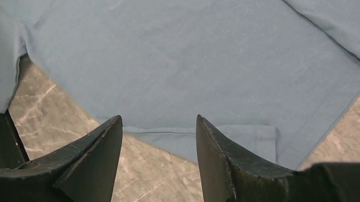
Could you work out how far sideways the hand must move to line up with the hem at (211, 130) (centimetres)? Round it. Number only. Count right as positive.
3
